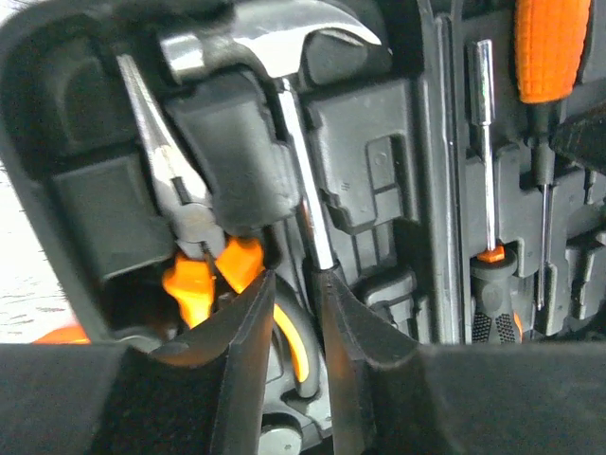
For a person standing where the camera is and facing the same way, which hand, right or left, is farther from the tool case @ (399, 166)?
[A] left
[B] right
A
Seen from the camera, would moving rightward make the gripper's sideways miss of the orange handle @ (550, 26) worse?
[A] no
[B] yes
A
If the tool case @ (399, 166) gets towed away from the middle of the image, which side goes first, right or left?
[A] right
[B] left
A
